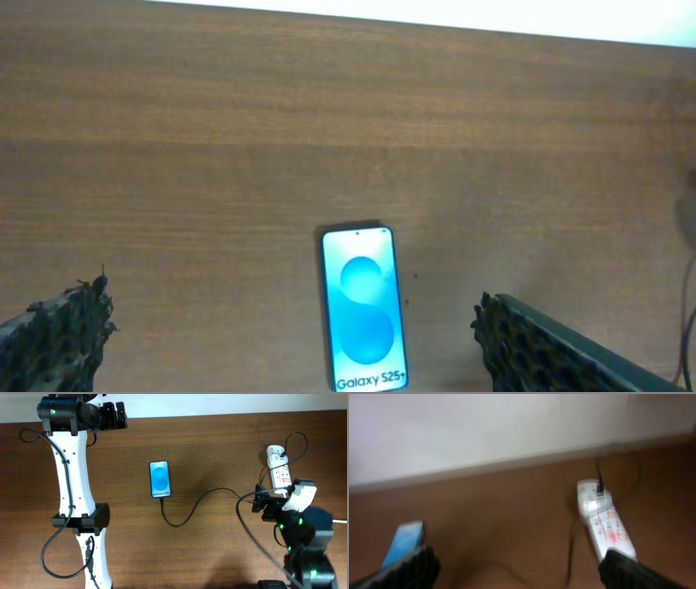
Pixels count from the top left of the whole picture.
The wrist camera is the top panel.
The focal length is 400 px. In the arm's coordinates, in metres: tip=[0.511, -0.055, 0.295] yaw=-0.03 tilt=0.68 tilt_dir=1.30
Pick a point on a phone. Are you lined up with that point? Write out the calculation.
Phone: pixel (364, 310)
Spot straight below the gripper: (238, 265)
Error right in the image ≈ 0.125 m
Error up in the image ≈ -0.042 m
Image right, in the arm's axes = (cos(yaw), sin(yaw)) = (cos(-0.03), sin(-0.03)) = (1.000, -0.030)
Image up, in the arm's axes = (-sin(yaw), cos(yaw)) = (0.030, 1.000)
Move = error right × image right + error up × image up = 0.125 × (1.000, -0.030) + (-0.042) × (0.030, 1.000) = (0.124, -0.046) m
New position = tip + move = (0.511, -0.055) + (0.124, -0.046) = (0.635, -0.101) m
Length of the move = √(0.124² + (-0.046)²) = 0.132 m
Lined up (within 0.02 m)? 0.132 ≥ 0.02, so no
